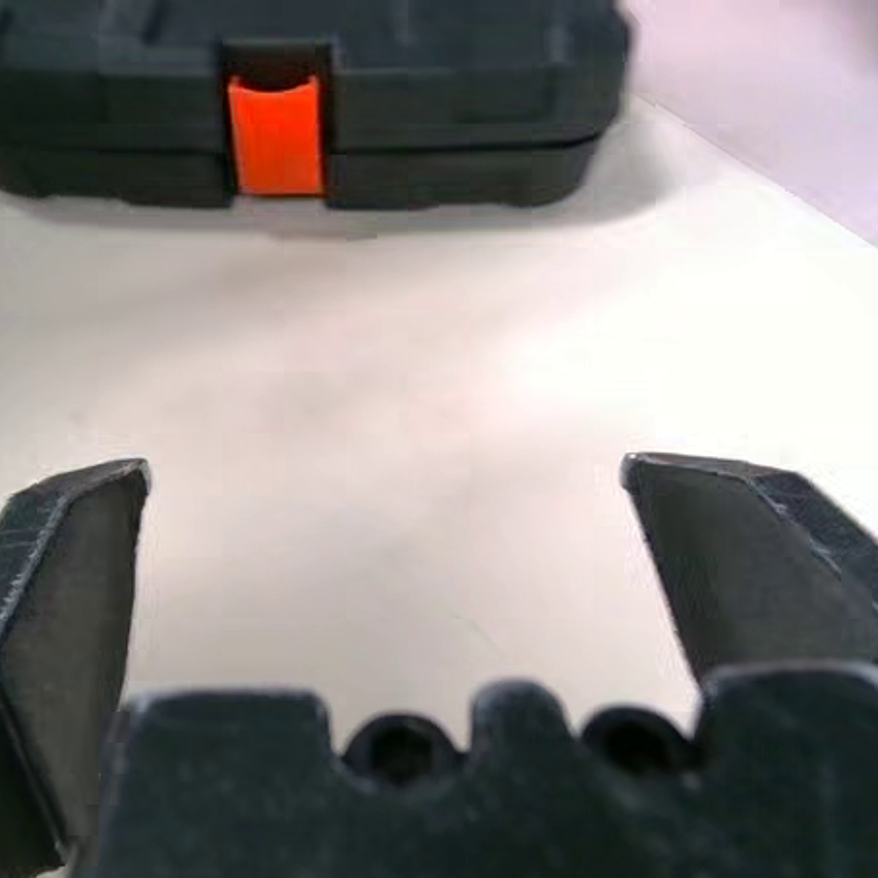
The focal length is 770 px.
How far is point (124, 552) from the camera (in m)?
0.09
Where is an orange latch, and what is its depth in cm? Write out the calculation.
Position in the image: (275, 124)
Edge pixels: (274, 92), (277, 195)
Size in the image = √((277 - 274)² + (195 - 92)²) = 103 px
Physical size ≈ 3.2 cm
Depth = focal length × physical size / size in the image = 770 × 3.2 / 103 = 23.9 cm
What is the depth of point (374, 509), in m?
0.18
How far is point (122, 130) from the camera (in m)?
0.24
